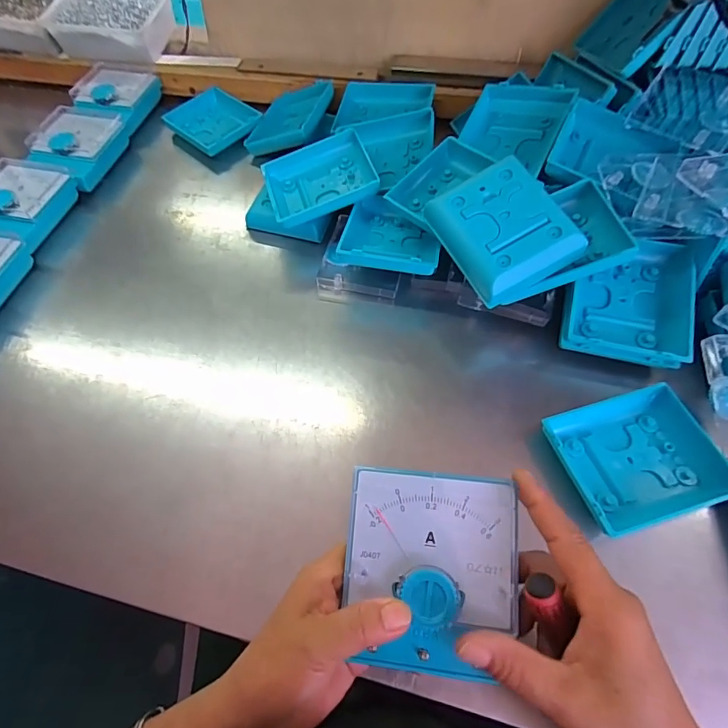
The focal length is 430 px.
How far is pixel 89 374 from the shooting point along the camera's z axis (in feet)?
1.319

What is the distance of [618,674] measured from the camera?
0.201 metres

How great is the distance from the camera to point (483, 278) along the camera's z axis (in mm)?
373

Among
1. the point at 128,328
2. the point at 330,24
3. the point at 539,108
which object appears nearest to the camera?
the point at 128,328

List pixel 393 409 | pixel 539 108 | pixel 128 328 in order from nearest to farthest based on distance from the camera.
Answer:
pixel 393 409
pixel 128 328
pixel 539 108

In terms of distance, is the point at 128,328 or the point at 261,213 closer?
the point at 128,328

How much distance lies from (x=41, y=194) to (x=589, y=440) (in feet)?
2.066

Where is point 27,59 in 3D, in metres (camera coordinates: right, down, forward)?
(-0.550, -0.496, 0.677)

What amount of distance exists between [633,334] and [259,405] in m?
0.337

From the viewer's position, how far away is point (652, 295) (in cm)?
40.9

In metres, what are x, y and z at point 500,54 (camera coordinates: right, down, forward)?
(0.174, -0.399, 0.584)

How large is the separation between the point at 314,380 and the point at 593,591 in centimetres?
26.1

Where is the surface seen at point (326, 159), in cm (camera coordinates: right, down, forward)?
(-4.4, -23.1, 49.2)

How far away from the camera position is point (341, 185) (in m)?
0.478

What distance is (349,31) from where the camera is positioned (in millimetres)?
591

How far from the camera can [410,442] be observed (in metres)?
0.370

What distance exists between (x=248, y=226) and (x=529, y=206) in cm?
30.2

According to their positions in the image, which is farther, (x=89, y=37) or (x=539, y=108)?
(x=89, y=37)

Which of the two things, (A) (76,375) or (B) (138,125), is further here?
(B) (138,125)

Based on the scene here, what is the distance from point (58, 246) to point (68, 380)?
20.5 cm

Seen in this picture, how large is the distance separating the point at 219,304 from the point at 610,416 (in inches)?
14.83

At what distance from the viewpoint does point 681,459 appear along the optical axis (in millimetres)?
356

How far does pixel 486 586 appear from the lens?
9.82 inches
